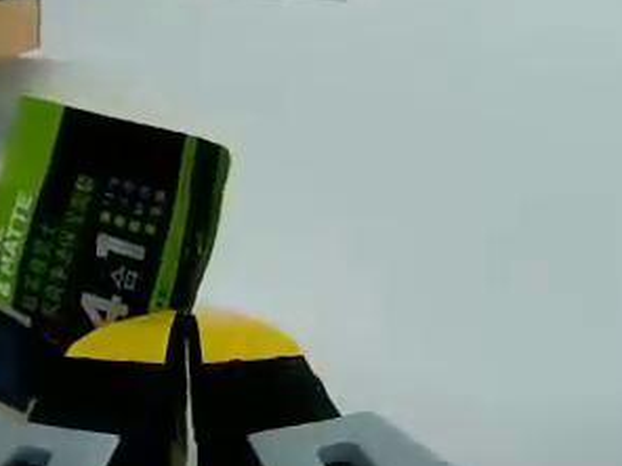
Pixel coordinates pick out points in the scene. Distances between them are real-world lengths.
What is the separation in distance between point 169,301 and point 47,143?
2.65 inches

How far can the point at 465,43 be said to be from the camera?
0.941 feet

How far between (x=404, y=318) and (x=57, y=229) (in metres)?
0.14

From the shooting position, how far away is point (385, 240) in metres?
0.20

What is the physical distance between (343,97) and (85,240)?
17.4cm

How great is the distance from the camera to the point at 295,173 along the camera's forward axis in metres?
0.22

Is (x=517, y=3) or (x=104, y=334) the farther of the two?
(x=517, y=3)

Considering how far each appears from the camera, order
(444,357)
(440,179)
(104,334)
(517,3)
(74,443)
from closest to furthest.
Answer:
(74,443) → (104,334) → (444,357) → (440,179) → (517,3)

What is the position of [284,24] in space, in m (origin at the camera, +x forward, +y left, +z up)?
(0.293, 0.014, 0.148)

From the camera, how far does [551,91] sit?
264 mm

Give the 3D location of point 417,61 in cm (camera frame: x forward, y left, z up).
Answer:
(27.3, -7.5, 10.6)

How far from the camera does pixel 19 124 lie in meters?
0.13

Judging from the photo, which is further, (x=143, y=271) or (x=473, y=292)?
(x=473, y=292)

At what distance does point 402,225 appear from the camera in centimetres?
20.9

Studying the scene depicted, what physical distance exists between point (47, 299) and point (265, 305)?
88 millimetres

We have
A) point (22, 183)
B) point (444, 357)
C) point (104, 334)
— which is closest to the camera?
point (104, 334)

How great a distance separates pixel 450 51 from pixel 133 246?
0.25 metres

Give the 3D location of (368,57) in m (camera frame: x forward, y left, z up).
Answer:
(0.273, -0.042, 0.111)

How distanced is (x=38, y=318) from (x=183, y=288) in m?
0.05

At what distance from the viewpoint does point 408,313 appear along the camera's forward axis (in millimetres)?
186

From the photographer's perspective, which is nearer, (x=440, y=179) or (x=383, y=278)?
(x=383, y=278)

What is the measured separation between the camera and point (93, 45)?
0.28m

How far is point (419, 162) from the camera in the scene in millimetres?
229
